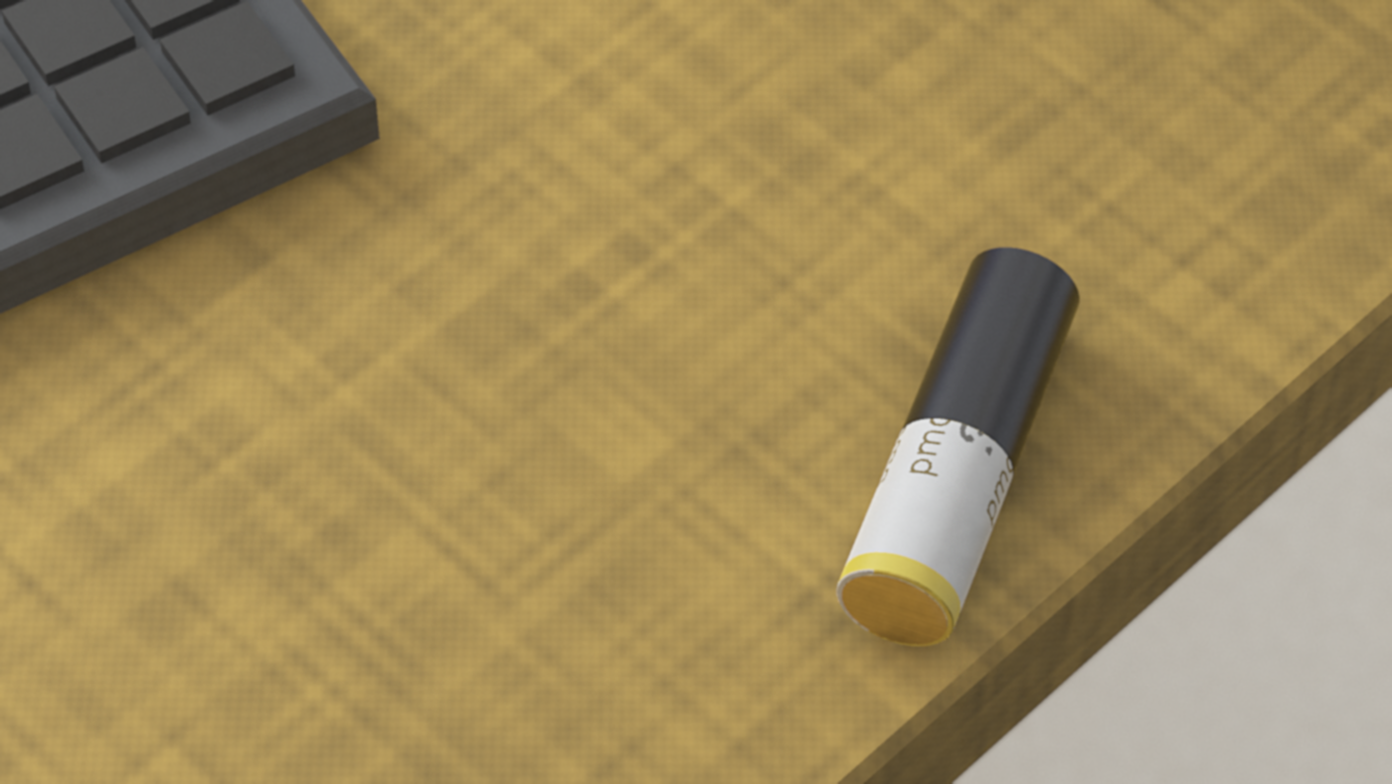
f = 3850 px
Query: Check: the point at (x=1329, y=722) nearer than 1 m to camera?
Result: no
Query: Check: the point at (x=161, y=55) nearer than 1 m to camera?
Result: yes
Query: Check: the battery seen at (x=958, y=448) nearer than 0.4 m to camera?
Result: no
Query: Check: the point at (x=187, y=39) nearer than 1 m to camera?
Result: yes
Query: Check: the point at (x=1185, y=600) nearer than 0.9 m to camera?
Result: no
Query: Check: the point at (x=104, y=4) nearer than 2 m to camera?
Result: yes
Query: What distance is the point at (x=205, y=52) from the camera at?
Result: ~0.622 m
